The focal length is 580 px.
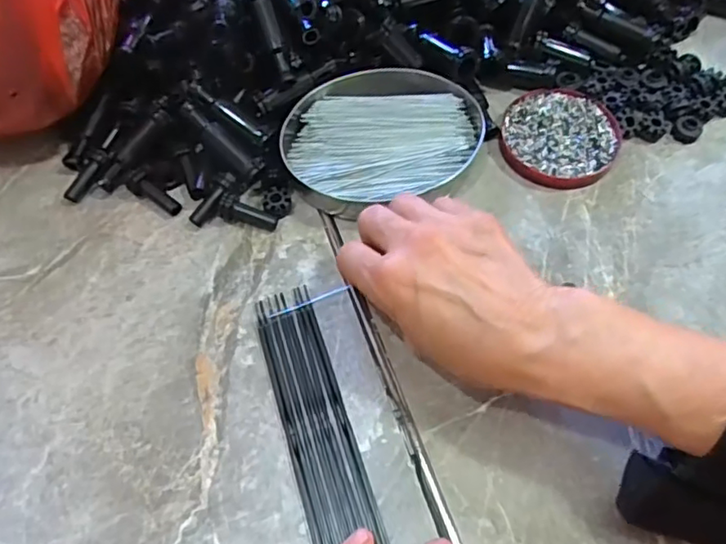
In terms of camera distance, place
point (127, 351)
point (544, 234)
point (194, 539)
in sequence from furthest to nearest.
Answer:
1. point (544, 234)
2. point (127, 351)
3. point (194, 539)

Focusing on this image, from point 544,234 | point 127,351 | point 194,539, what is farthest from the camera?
point 544,234

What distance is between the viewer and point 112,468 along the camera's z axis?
12.22 inches

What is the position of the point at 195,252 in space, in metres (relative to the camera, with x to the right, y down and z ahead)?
(-0.107, -0.012, 0.376)

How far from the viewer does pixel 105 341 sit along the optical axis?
0.346 meters

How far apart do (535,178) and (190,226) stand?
23.5 cm

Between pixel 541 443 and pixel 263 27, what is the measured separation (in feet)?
1.024

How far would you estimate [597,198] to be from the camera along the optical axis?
0.395 metres

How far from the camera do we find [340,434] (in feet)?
1.049

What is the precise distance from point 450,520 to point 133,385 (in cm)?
18.9

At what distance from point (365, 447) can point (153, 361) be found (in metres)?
0.133

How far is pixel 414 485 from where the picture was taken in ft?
1.013

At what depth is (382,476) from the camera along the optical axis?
31.0cm

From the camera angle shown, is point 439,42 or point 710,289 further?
point 439,42

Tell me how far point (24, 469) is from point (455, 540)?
0.229 meters

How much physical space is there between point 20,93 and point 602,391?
0.363 meters

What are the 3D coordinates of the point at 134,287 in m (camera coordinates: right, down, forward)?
(-0.142, 0.010, 0.363)

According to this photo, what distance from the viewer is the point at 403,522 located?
0.299m

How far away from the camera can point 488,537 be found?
0.295 meters

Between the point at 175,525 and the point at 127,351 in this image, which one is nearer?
the point at 175,525

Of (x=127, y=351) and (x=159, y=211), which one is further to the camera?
(x=159, y=211)

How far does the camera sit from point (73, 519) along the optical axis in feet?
0.980

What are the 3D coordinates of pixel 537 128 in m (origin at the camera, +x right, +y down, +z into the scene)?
(0.124, -0.102, 0.416)
